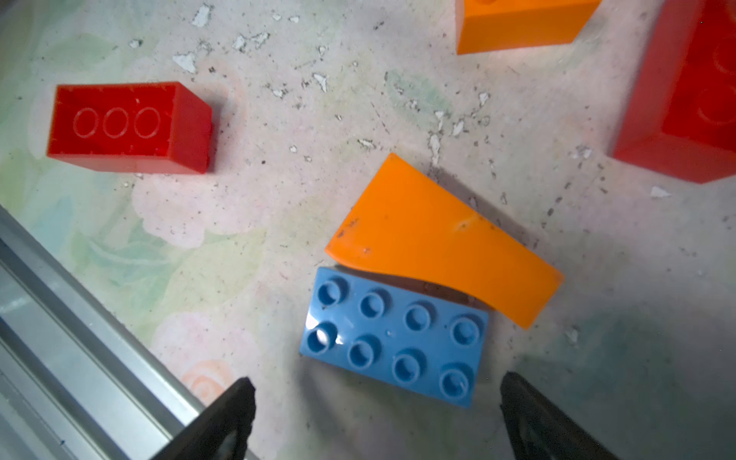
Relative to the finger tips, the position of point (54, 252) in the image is higher.
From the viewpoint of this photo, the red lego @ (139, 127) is 11.3 cm away.
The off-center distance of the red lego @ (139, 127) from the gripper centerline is 10.3 cm to the left.
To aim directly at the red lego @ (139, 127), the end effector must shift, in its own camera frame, up.
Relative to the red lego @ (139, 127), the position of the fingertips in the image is lower.
